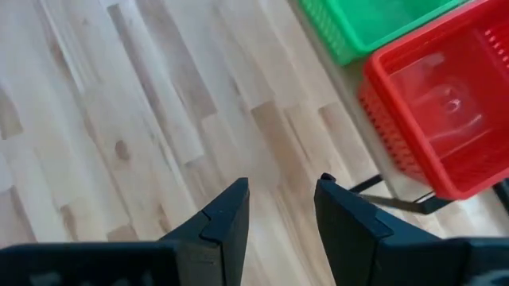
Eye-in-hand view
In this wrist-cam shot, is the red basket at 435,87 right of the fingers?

yes

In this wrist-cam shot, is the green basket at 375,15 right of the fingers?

yes

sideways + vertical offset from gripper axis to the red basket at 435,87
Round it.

right: 6 in; up: 1 in

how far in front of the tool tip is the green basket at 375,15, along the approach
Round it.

8 in

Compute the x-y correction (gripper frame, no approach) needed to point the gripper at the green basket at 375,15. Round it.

right: 4 in; up: 3 in

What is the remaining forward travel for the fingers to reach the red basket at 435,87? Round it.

6 in

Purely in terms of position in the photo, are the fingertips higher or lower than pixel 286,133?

lower

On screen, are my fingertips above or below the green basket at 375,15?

below

